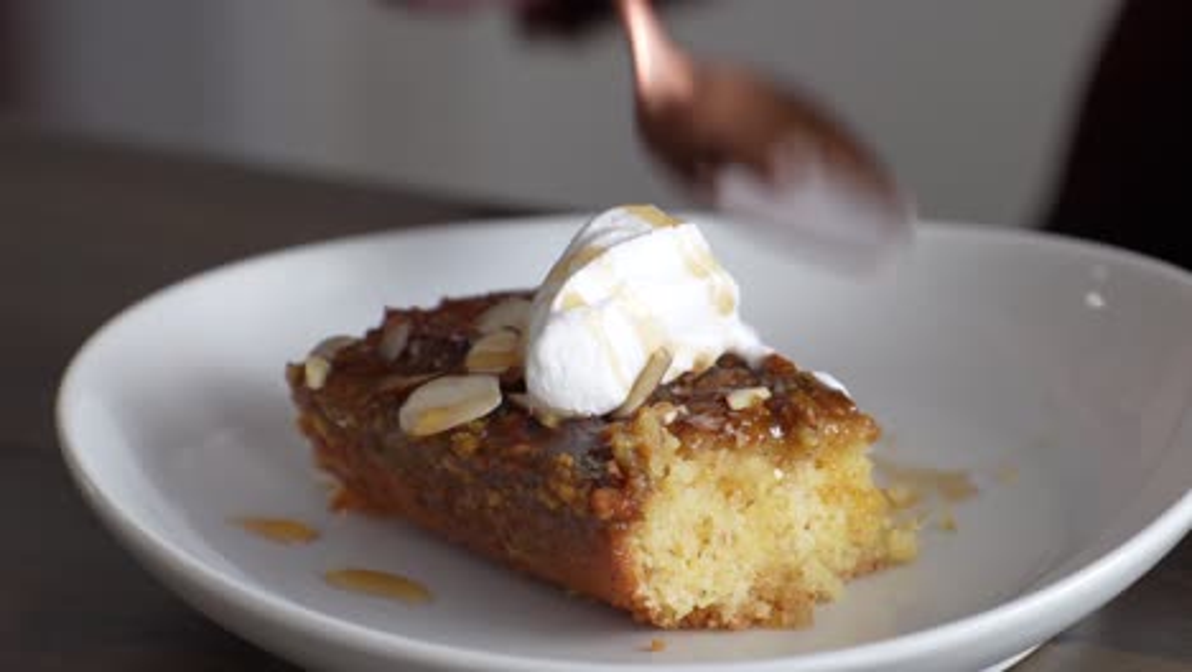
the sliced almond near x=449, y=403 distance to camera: 17.0 in.
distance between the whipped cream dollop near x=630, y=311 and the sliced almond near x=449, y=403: 1.3 in.
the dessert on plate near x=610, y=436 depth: 16.3 in.
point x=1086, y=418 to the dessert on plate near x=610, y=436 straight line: 4.2 in.
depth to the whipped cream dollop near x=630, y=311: 17.1 in.
